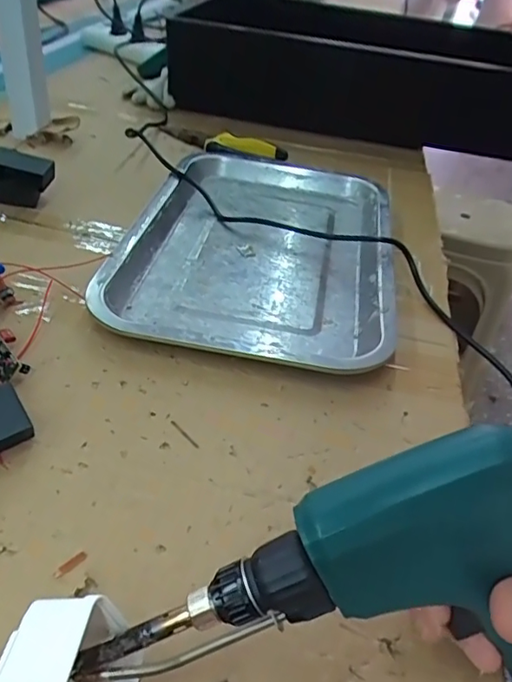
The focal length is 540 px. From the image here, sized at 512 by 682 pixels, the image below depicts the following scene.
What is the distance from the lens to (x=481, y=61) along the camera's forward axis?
2.005 ft

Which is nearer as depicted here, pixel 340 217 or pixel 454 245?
pixel 340 217

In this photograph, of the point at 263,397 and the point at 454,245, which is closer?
the point at 263,397

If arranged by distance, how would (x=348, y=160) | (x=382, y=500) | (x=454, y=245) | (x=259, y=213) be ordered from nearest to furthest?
(x=382, y=500) < (x=259, y=213) < (x=348, y=160) < (x=454, y=245)

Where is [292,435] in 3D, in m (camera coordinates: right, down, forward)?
(0.021, 0.054, 0.309)

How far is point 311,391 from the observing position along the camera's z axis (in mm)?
336

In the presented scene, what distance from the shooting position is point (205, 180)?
55.2cm

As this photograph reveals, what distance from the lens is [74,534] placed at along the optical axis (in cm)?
25.1

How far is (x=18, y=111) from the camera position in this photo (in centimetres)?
56.4

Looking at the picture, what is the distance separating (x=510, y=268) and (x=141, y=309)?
109.9 cm

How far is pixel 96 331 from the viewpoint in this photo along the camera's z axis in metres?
0.36

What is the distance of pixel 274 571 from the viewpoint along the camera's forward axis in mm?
174

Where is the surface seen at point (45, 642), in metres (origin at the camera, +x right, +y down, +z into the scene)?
(-0.066, 0.095, 0.168)

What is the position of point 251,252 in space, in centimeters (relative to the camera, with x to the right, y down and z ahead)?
(-0.4, -7.4, 44.8)

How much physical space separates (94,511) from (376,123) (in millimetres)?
867

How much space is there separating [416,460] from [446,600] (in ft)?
0.17

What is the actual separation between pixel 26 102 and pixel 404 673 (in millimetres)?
594

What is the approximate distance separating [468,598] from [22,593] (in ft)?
0.58

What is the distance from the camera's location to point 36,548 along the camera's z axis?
0.24 metres

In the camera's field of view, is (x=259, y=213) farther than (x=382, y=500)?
Yes

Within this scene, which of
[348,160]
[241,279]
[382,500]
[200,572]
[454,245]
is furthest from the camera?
[454,245]

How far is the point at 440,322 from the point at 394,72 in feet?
1.51

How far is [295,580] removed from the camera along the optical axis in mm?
172
